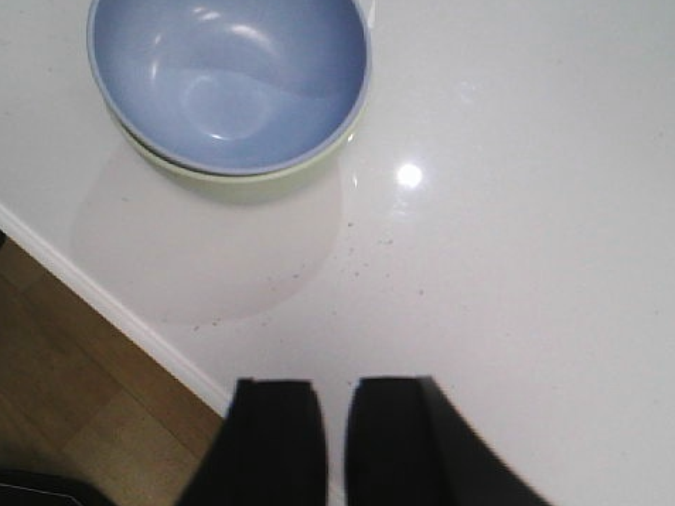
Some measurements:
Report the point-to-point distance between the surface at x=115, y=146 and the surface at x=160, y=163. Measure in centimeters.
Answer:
8.2
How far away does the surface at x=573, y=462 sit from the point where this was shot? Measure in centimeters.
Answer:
33.2
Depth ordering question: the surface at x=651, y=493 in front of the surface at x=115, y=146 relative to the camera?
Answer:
yep
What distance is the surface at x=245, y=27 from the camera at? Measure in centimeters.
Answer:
38.8
